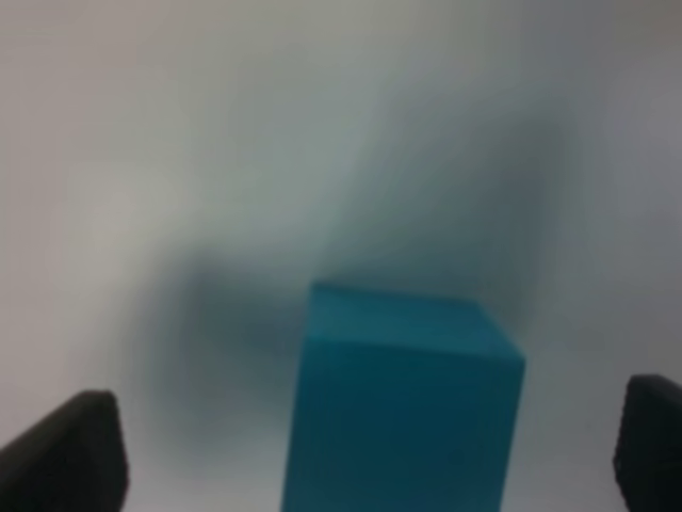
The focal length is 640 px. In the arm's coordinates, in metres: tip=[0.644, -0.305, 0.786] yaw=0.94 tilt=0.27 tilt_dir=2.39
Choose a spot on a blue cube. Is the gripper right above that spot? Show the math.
Blue cube: pixel (400, 404)
Where the gripper would land: (363, 425)
Offset right in the image ≈ 0.005 m
Offset up in the image ≈ 0.008 m
Image right, in the arm's axes = (cos(yaw), sin(yaw)) = (cos(0.94), sin(0.94)) = (0.590, 0.808)
Image up, in the arm's axes = (-sin(yaw), cos(yaw)) = (-0.808, 0.590)
Move = offset right × image right + offset up × image up = 0.005 × (0.590, 0.808) + 0.008 × (-0.808, 0.590) = (-0.004, 0.009) m
New position = tip + move = (0.644, -0.305) + (-0.004, 0.009) = (0.640, -0.296) m
Length of the move = √((-0.004)² + 0.009²) = 0.010 m
Lined up (within 0.02 m)? 0.010 < 0.02, so yes
